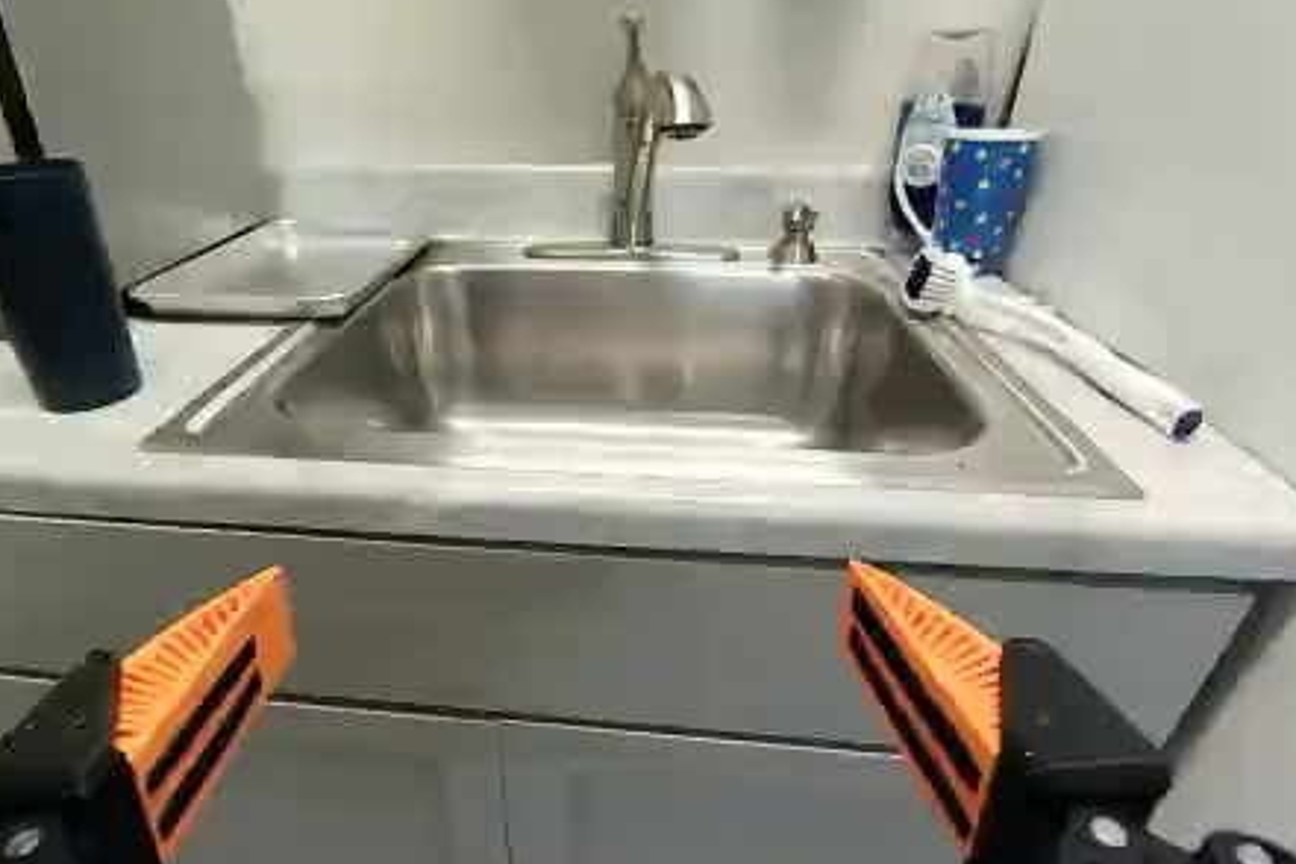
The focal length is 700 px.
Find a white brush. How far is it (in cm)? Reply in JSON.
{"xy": [938, 283], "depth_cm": 63.8}
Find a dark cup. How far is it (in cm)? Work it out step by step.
Position in the image: (24, 216)
Opposite edges: (9, 166), (81, 408)
Apparent size = sqrt((81 - 9)^2 + (408 - 166)^2) = 252 px
Real size ≈ 16.9 cm
Depth = focal length * real size / apparent size = 700 * 16.9 / 252 = 46.9 cm
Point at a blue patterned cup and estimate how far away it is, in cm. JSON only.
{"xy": [985, 180], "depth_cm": 70.8}
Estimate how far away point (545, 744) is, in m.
0.526
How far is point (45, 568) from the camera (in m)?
0.493
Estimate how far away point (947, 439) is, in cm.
51.9
